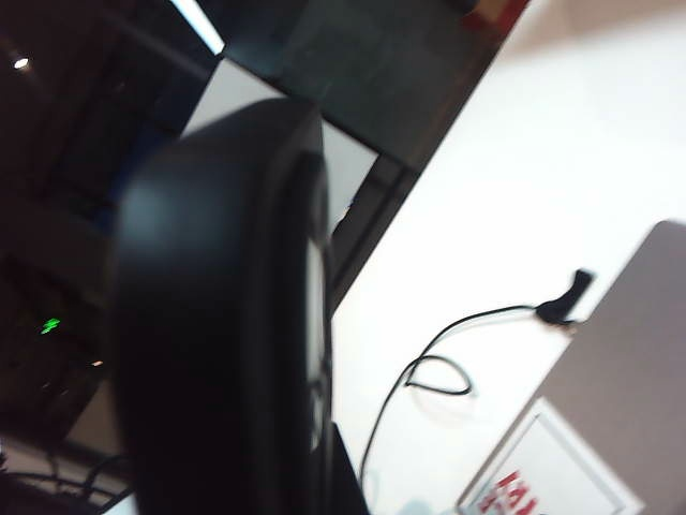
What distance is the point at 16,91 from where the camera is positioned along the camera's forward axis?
3.04 m

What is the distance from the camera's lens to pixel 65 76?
10.158 ft

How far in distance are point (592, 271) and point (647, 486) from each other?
0.542 feet

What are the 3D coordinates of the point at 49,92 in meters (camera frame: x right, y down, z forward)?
(-1.898, -1.033, 3.100)

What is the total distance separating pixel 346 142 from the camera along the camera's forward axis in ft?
6.63

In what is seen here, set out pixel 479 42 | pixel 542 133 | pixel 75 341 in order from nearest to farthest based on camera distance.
pixel 542 133 < pixel 479 42 < pixel 75 341

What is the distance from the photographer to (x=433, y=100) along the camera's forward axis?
310.1 cm

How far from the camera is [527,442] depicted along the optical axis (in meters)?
0.30

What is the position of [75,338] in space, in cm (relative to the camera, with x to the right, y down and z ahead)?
(-198.8, 60.0, 356.0)

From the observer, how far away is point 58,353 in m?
3.59

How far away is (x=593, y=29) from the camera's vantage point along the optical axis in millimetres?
540

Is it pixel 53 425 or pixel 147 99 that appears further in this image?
pixel 53 425

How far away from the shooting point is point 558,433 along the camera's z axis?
279mm

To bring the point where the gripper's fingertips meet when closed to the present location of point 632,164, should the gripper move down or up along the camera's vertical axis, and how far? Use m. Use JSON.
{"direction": "up", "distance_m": 0.106}

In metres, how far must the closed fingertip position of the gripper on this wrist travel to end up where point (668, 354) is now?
0.22

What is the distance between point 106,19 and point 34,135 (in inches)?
34.19

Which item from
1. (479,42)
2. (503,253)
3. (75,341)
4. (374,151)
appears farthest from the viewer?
(75,341)

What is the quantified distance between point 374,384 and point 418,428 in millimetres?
133

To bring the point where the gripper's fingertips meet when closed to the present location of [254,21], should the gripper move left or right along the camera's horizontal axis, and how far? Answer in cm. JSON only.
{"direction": "left", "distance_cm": 57.1}

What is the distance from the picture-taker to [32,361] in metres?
3.59

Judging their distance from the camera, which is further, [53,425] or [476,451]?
[53,425]

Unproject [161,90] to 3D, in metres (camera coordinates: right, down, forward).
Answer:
(-1.214, -1.067, 3.165)

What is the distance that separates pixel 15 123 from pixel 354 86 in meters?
2.15

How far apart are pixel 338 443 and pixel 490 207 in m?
0.49

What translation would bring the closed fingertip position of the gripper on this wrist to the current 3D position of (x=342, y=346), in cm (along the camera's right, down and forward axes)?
(-0.1, 10.1, 64.9)

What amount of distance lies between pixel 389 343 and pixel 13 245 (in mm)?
2265

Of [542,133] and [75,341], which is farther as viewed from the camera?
[75,341]
